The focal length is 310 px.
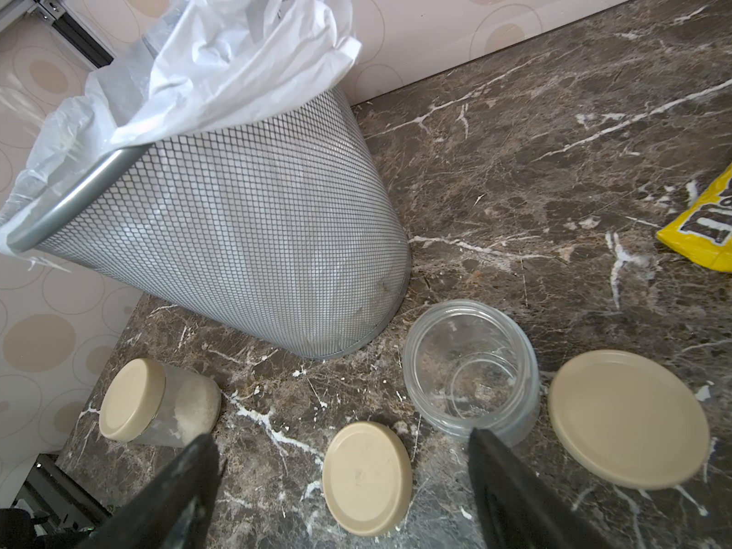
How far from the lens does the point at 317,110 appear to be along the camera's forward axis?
0.660 ft

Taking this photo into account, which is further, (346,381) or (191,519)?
(346,381)

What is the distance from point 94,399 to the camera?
55.3 cm

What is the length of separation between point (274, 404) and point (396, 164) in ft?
1.173

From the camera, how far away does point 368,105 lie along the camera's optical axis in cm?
58.5

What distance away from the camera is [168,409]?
0.334 m

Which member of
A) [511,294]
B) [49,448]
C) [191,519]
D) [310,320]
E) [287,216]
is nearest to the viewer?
[191,519]

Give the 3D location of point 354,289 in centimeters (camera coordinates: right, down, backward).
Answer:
(-1.2, 1.3, -28.5)

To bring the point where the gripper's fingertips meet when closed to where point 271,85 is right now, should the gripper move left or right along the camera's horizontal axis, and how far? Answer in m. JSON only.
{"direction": "left", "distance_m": 0.036}

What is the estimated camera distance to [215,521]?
1.096 feet

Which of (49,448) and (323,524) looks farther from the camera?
(49,448)

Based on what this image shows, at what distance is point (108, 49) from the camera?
0.640 meters

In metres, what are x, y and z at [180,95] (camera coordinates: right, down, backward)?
(-0.075, -0.067, -0.117)

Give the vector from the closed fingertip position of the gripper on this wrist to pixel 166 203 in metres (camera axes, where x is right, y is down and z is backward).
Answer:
(-0.097, -0.084, -0.056)

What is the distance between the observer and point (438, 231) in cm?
38.1

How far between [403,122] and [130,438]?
0.544 m

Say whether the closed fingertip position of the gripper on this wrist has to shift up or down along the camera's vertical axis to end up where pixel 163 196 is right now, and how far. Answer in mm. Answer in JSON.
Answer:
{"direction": "up", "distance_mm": 87}

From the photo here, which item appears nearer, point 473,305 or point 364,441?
point 473,305

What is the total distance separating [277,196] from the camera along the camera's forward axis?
194mm

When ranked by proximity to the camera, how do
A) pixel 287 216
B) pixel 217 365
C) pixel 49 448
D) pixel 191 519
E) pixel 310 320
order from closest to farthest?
pixel 191 519
pixel 287 216
pixel 310 320
pixel 217 365
pixel 49 448

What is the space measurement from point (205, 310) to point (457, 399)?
230mm

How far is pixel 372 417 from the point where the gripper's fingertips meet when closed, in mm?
234

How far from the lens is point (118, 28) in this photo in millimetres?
599

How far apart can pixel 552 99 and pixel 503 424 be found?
0.383 m

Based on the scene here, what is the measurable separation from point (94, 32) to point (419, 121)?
72.7cm

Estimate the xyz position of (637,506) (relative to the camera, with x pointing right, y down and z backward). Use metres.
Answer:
(0.175, 0.140, -0.214)

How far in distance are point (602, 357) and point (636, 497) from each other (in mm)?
84
